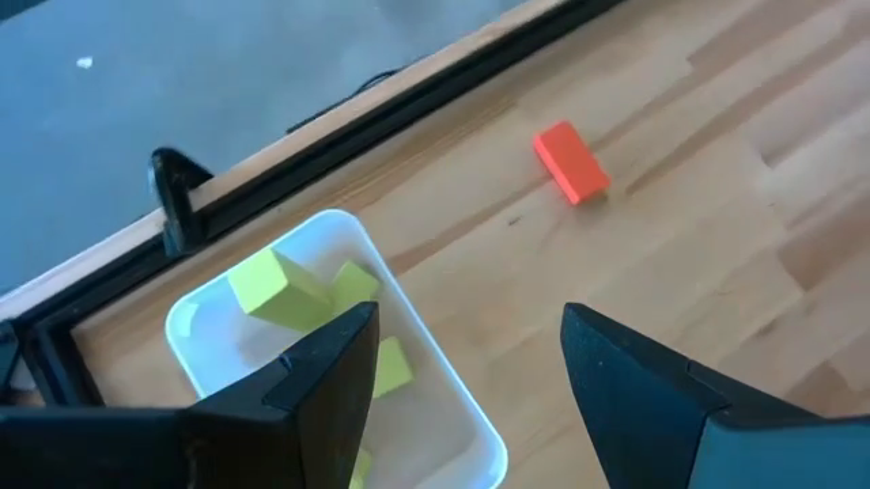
The width of the red bar block at [563, 151] is 3.3 cm.
The distance of the red bar block at [563, 151] from the yellow-green cube block at [282, 296] is about 22.7 cm.
From one end to the other, the red bar block at [563, 151] is roughly 6.1 cm.
